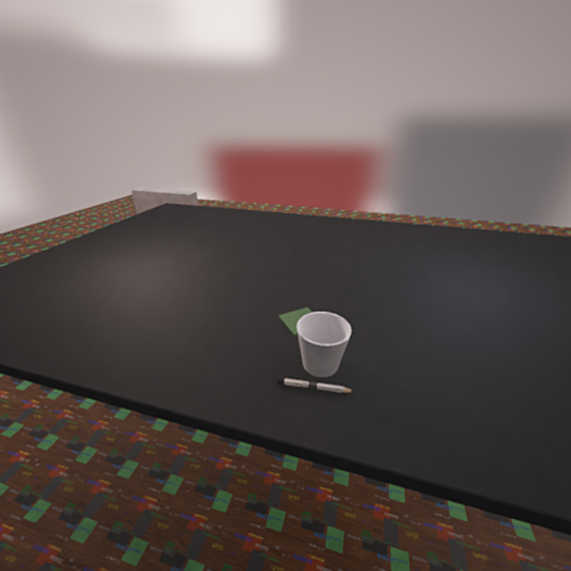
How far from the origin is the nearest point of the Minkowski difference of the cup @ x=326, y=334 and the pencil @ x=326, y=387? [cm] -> 1.9 cm
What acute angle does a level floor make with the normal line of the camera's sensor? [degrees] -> 30°
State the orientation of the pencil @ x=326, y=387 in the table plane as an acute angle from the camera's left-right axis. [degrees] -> 10°
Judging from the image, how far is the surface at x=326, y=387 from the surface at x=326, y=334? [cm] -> 10.2 cm
